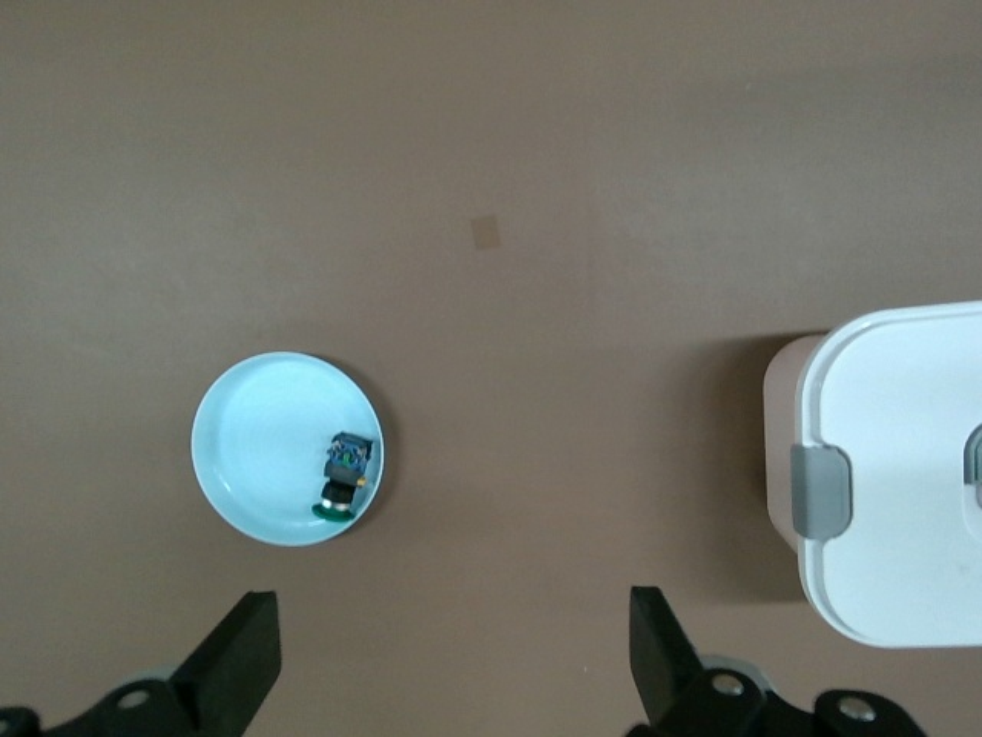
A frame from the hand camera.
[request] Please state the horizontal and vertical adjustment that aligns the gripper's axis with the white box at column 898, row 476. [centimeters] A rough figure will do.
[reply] 28 centimeters right and 3 centimeters down
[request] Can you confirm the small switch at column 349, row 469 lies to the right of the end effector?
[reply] no
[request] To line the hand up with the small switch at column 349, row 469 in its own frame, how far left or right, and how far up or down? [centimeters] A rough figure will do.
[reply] 13 centimeters left and 6 centimeters down
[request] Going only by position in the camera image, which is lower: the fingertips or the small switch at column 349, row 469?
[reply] the fingertips
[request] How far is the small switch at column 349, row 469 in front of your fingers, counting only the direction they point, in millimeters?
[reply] 379 millimeters
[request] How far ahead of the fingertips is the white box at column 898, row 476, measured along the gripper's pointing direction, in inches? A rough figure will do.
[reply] 9 inches
